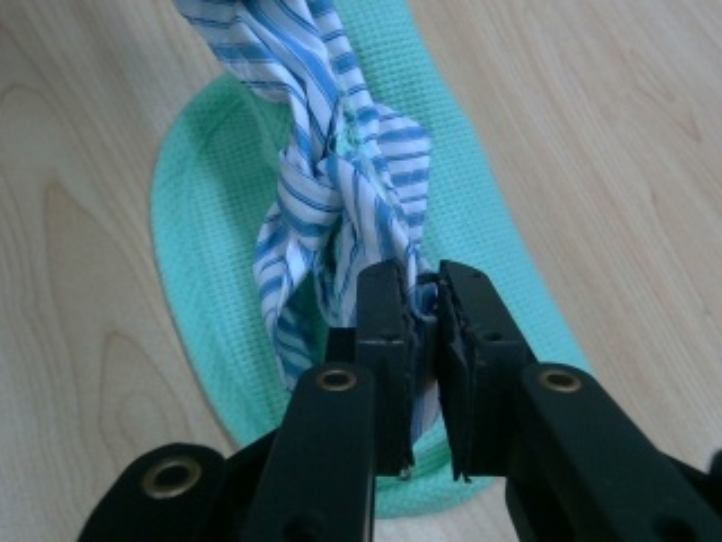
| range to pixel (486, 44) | 23.3 cm |
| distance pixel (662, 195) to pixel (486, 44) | 10.9 cm |
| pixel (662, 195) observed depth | 22.0 cm |
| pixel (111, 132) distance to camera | 17.6 cm |
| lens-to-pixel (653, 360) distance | 18.7 cm |
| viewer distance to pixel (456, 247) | 17.6 cm |
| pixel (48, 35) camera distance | 18.5 cm |
